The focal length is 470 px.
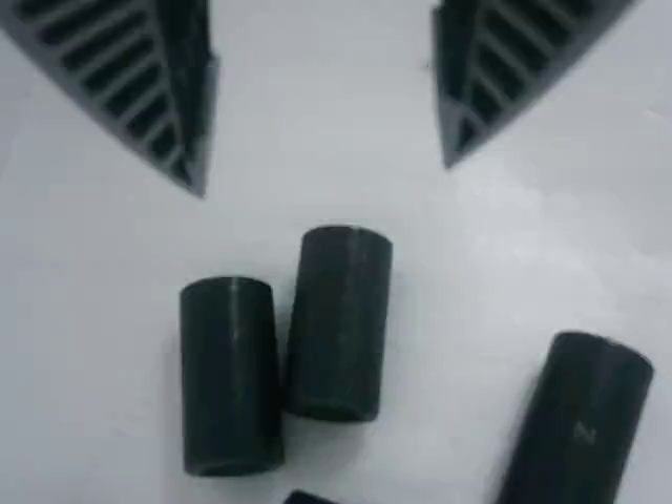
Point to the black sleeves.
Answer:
[336,320]

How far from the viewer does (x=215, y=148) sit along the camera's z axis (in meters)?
0.190

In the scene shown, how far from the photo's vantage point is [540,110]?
0.177m

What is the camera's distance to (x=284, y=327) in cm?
21.2

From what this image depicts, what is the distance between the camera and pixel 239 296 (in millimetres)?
180
